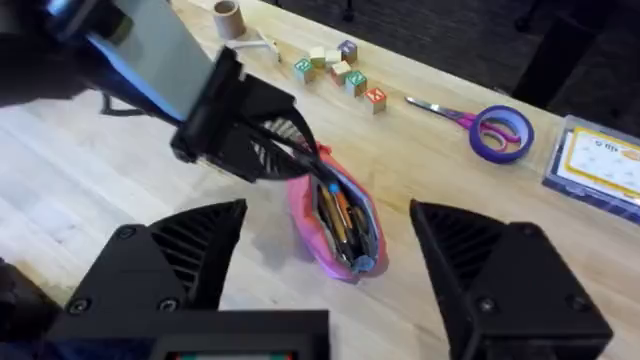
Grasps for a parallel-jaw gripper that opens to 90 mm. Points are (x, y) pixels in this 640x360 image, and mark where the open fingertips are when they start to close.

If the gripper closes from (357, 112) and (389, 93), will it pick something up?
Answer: Yes

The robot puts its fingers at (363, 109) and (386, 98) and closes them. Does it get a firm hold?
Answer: Yes

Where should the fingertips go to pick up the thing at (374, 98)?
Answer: [[361, 116], [391, 95]]

